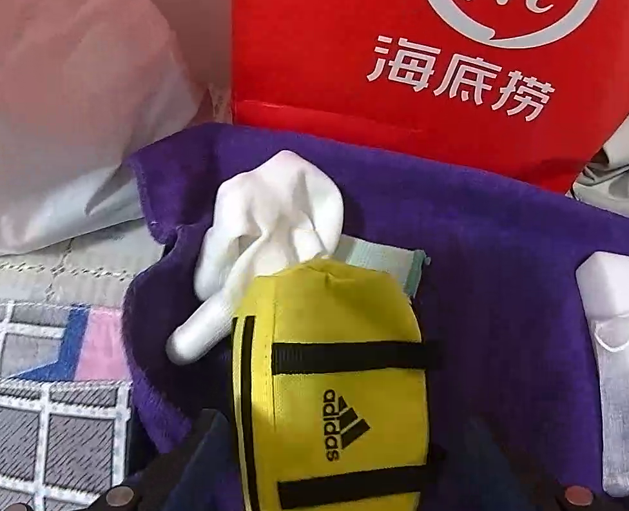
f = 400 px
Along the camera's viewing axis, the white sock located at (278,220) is 155 millimeters out.
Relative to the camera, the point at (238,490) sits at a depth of 137 millimeters.
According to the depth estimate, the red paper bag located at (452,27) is 150 millimeters from the camera.
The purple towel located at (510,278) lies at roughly 216 millimeters from the camera.
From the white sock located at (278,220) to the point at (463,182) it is 119 millimeters.
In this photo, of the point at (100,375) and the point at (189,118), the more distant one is the point at (189,118).
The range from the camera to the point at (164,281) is 143 millimeters.
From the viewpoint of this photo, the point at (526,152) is 207 millimeters away.
